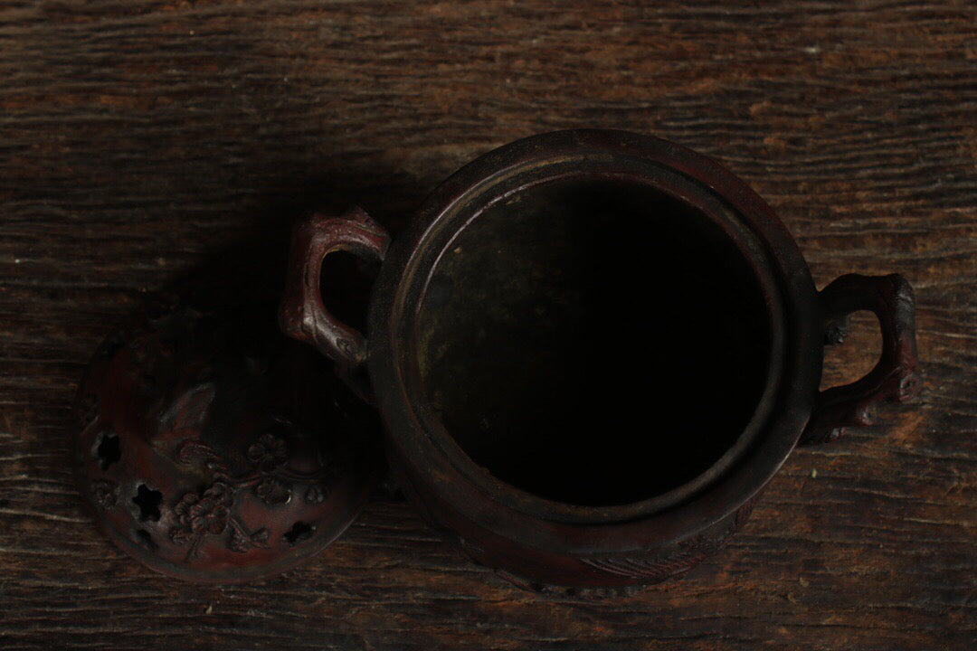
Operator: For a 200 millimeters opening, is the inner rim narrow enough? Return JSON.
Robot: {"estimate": true}
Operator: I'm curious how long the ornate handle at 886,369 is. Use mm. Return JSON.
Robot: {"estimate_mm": 43}
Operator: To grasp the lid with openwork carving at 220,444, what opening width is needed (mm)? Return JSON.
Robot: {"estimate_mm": 87}
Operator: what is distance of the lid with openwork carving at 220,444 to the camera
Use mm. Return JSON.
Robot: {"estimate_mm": 518}
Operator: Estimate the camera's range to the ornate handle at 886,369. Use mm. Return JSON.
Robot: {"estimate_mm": 450}
